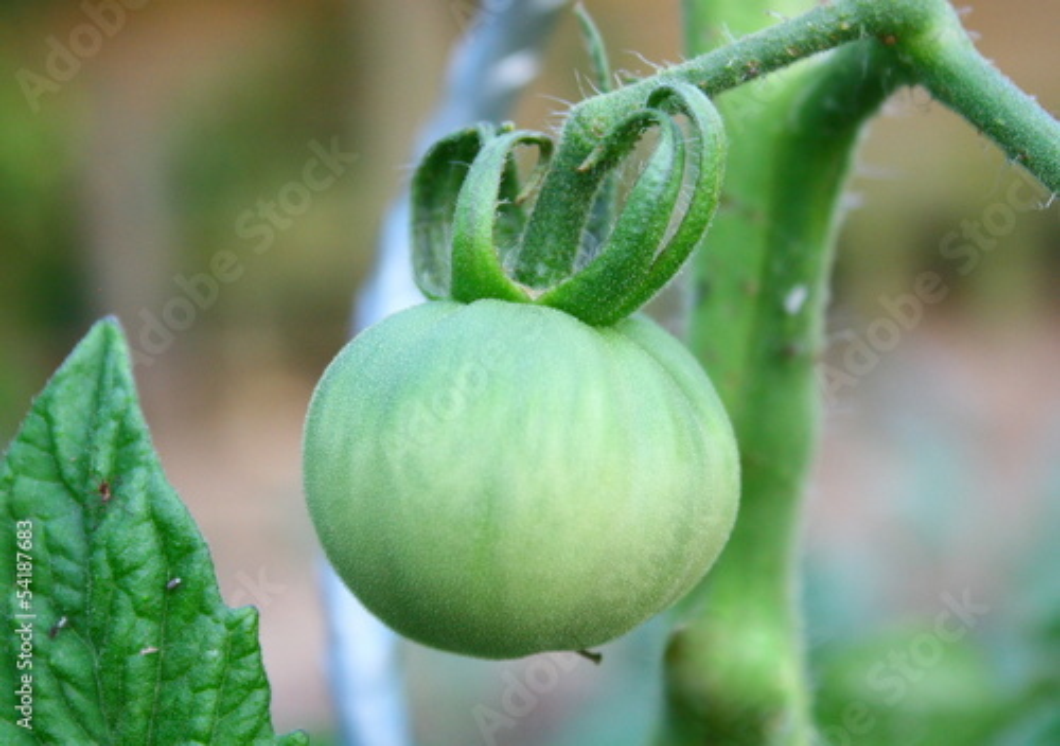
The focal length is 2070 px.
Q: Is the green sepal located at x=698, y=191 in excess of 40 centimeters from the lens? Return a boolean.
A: false
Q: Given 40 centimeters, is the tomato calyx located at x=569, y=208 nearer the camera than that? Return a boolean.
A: true
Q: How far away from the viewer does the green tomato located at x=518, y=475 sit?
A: about 23.2 centimeters
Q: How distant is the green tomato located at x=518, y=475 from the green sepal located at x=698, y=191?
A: about 3.9 centimeters
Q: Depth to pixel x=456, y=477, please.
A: about 23.2 centimeters
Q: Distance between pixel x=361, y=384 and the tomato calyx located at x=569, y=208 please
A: about 3.4 centimeters
